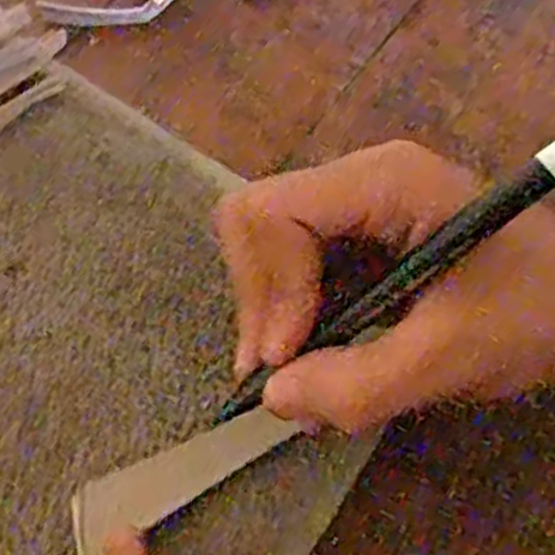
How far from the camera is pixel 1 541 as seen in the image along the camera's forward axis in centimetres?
27.5

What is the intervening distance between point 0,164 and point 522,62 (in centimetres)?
24.8

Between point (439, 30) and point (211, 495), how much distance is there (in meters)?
0.251

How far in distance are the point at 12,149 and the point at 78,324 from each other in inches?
3.27

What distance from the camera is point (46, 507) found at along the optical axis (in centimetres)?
28.1

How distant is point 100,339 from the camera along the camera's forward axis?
311 millimetres

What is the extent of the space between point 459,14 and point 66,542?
11.86 inches

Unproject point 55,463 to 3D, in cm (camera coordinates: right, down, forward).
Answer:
(-7.6, 6.3, 29.0)

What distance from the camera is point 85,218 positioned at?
0.332 m

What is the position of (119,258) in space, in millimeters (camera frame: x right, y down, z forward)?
(-61, -7, 326)

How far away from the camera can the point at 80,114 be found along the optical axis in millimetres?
350

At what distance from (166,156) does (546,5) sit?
21.4 centimetres

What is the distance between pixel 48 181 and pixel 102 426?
0.103m

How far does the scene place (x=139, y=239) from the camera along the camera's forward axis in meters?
0.330

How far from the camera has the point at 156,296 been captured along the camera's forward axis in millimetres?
320

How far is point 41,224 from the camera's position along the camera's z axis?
329mm

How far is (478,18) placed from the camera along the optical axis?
422mm

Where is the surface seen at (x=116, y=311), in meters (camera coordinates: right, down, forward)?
(-0.060, 0.012, 0.317)
